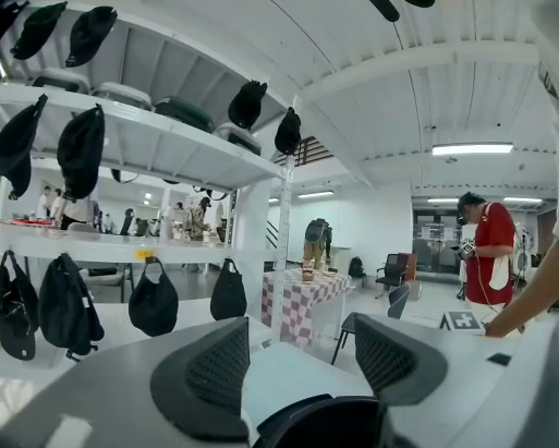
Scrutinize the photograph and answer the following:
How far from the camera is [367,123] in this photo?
2.046 m

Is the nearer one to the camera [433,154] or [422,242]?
[433,154]

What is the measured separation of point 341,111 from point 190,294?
3521mm

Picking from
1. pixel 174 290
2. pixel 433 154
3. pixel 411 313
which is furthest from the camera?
pixel 411 313

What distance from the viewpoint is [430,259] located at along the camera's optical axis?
3.499 m

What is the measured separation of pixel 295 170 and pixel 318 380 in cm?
440.2

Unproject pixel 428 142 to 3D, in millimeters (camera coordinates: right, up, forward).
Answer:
(2368, 1405, 1919)

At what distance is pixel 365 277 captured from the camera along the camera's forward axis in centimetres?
371.5

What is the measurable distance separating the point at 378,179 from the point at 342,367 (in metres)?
4.086

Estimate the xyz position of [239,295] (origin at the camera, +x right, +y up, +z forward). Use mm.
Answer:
(-156, -267, 581)

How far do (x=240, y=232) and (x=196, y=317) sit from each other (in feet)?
2.119

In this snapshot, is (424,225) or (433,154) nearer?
(433,154)

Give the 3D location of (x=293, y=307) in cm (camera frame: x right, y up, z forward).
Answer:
(9.4, -61.0, 110.3)

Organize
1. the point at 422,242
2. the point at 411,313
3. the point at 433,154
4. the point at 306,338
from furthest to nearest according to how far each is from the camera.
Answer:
the point at 422,242 → the point at 411,313 → the point at 433,154 → the point at 306,338

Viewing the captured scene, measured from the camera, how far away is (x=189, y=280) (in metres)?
3.097

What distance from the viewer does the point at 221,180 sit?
1.045 metres

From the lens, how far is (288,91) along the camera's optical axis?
1573 millimetres

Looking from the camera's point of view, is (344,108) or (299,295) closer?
(299,295)

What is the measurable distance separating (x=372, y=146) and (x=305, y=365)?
325.1 cm

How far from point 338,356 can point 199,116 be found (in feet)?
6.835

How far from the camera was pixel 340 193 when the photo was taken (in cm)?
450.1

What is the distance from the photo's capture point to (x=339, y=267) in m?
4.008

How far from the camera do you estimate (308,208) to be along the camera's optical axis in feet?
16.616
